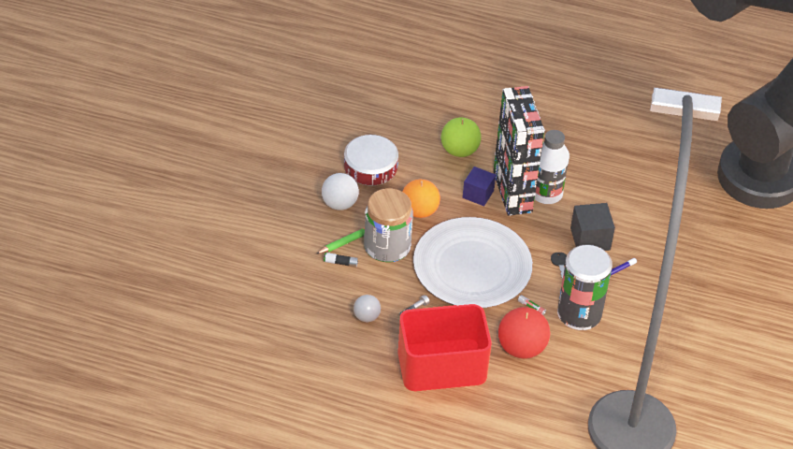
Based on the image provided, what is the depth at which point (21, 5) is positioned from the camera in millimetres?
2954

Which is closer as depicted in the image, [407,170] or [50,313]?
[50,313]

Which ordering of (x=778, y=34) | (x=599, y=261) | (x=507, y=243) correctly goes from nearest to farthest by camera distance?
(x=599, y=261) → (x=507, y=243) → (x=778, y=34)

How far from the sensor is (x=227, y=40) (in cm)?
291.4

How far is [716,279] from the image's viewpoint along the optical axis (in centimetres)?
260.3

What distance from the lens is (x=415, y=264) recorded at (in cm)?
258.0

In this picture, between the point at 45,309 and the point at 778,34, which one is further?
the point at 778,34

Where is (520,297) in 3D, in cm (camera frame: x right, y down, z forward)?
(18.3, 10.8, 255.1)

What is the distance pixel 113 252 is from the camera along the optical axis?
2.593 m

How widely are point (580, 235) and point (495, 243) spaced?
13.0cm

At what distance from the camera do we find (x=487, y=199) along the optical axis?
2688mm

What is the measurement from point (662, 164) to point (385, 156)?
446mm

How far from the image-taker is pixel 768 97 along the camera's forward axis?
2.589 m

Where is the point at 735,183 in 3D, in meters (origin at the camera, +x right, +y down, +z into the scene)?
(0.528, -0.063, 2.691)

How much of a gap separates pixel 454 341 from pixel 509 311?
0.092 metres

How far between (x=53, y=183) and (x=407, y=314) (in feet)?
2.058

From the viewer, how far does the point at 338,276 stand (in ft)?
8.458

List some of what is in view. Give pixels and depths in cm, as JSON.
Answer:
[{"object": "ball", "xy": [339, 191], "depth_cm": 262.6}, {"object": "can", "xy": [584, 287], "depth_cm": 245.0}]
